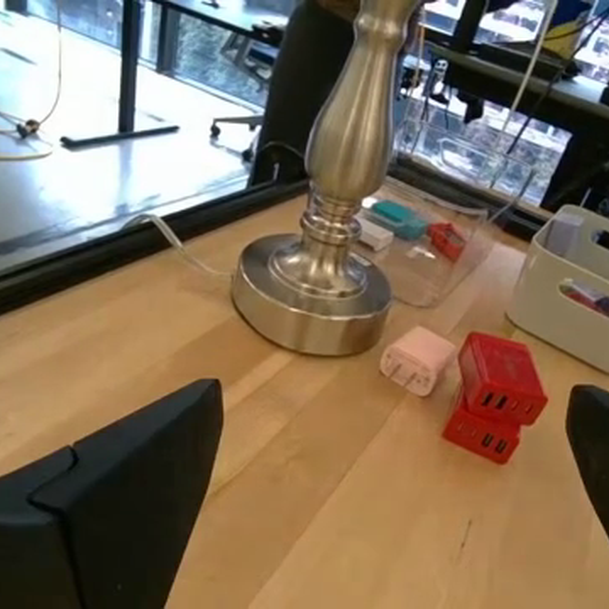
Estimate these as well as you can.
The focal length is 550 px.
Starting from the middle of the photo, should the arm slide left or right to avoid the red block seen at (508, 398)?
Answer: Left
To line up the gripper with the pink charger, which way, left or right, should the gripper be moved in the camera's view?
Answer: Right
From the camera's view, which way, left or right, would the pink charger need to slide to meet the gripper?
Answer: Left
